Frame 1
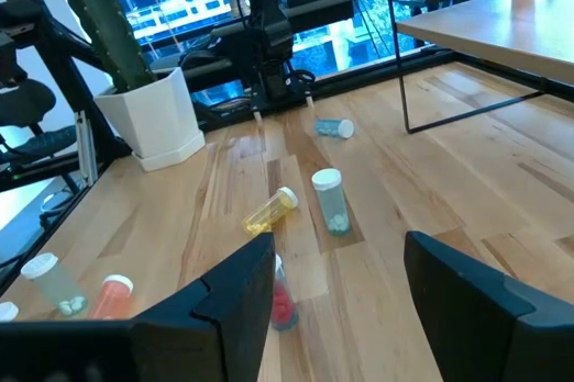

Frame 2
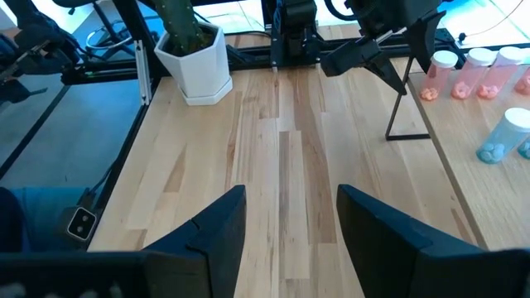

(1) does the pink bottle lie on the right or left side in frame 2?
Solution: right
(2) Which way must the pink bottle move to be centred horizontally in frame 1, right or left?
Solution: right
